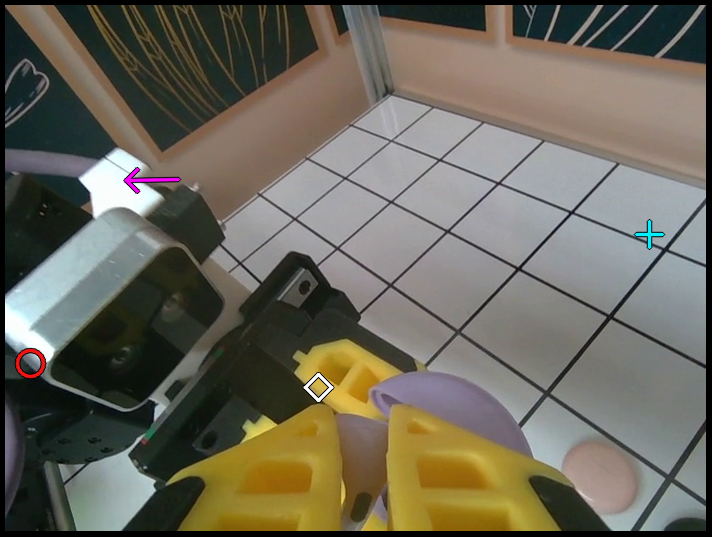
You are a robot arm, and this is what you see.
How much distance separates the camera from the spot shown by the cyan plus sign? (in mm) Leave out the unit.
447
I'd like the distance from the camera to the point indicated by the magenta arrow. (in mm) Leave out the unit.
126
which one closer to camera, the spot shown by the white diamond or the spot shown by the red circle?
spot shown by the red circle
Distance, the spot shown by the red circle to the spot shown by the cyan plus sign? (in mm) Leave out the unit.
521
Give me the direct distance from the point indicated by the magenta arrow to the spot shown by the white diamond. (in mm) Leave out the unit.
85
